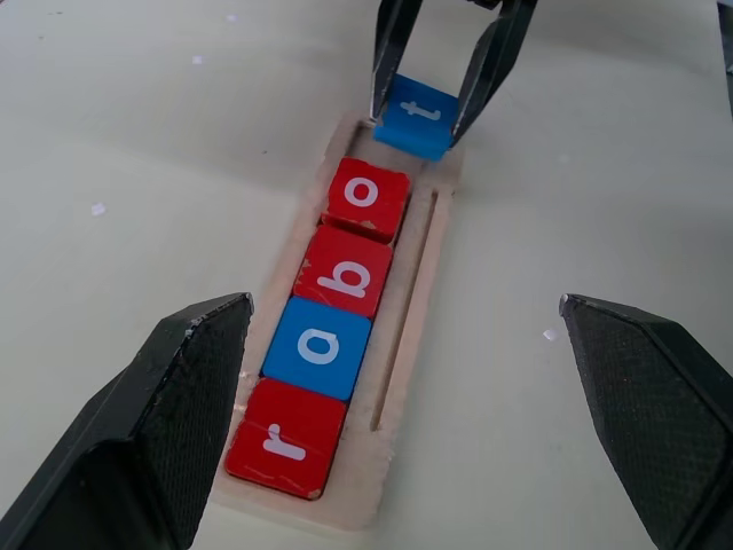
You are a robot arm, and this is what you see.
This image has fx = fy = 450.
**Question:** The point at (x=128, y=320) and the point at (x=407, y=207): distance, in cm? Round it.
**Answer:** 11cm

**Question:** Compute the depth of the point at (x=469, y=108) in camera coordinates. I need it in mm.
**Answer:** 177mm

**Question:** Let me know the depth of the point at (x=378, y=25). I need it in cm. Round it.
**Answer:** 17cm

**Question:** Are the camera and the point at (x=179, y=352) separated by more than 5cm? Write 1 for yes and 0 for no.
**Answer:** 1

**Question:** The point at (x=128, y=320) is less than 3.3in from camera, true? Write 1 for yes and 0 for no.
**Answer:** 0

